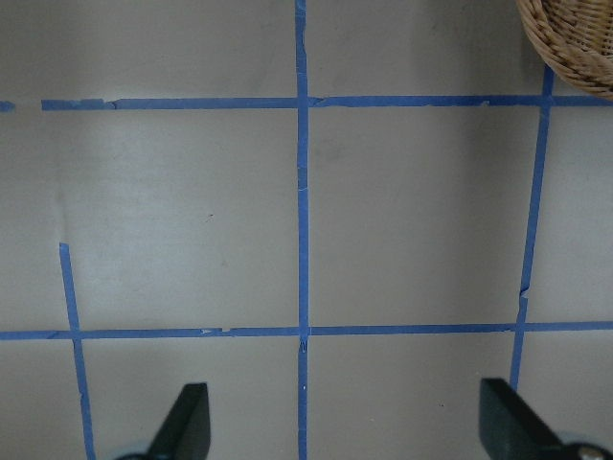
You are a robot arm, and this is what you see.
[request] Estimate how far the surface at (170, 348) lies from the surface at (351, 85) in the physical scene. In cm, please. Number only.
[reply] 33.3
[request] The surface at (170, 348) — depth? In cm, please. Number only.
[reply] 48.3
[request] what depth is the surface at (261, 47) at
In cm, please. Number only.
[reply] 41.6
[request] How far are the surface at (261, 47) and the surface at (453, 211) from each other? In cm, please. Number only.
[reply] 24.8
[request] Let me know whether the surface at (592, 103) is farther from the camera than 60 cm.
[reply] No.
